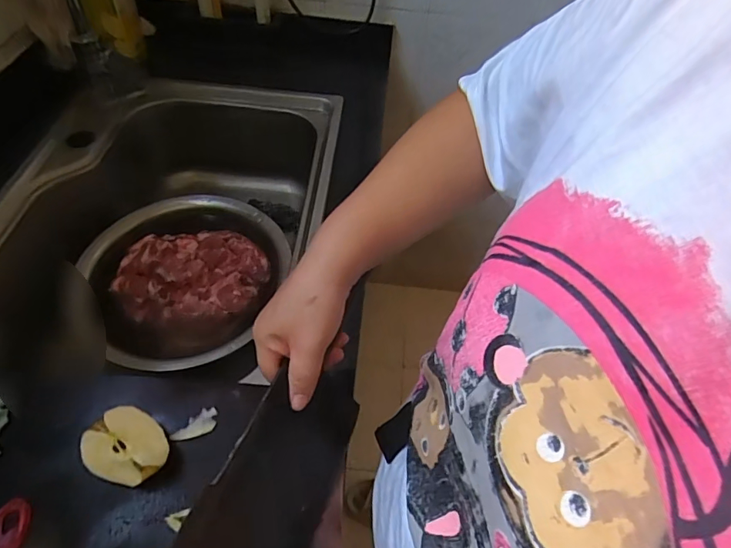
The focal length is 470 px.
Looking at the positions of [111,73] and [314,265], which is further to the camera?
[111,73]

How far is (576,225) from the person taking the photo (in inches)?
8.57

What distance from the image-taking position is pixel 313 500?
0.384 meters

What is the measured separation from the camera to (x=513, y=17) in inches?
36.94

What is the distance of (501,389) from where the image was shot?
0.697 feet

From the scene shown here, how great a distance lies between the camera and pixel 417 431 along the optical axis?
32.4 centimetres

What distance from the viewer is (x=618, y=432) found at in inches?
6.91

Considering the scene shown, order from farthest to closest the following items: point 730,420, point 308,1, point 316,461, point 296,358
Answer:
point 308,1, point 316,461, point 296,358, point 730,420

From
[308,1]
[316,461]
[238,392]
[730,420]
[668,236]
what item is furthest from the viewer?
[308,1]

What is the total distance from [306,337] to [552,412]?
0.197 metres

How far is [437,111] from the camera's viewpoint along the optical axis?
392mm

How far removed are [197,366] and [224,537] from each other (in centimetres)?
30.2

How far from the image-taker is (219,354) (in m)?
0.611

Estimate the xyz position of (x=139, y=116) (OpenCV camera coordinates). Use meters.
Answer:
(-0.390, -0.271, 0.810)

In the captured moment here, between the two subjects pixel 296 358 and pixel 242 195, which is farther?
pixel 242 195

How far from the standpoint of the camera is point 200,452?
0.422 meters

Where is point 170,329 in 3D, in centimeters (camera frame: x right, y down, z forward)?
(-28.3, 8.0, 68.3)

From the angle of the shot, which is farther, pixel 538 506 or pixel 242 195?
pixel 242 195

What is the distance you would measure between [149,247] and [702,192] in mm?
682

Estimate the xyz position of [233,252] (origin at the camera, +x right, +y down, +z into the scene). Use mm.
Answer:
(-204, -33, 724)

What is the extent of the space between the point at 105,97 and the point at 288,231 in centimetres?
36.4

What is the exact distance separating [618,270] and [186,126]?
850 millimetres

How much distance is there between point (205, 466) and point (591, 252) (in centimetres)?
36.5
